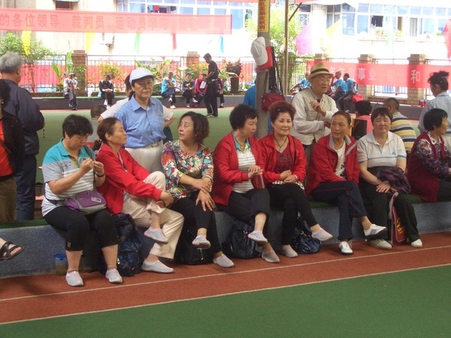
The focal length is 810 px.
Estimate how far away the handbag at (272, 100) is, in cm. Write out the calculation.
Edge pixels: (261, 108), (283, 95)
Real span: about 23.3 cm
Apparent span = sqrt((283 - 261)^2 + (108 - 95)^2) = 26 px
Distance from the camera = focal length * real span / apparent span = 810 * 23.3 / 26 = 725.9 cm
